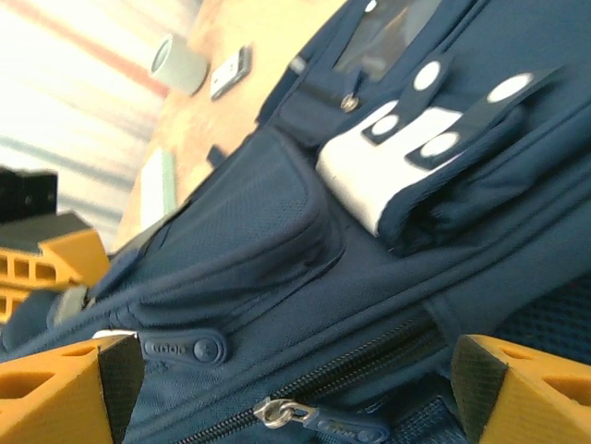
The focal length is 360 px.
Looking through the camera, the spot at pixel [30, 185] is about 22.3 cm away.
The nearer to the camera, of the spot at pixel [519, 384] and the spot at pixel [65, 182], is the spot at pixel [519, 384].
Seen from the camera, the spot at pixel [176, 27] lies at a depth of 78.0 cm.
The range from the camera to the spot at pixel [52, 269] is 19.3 cm.
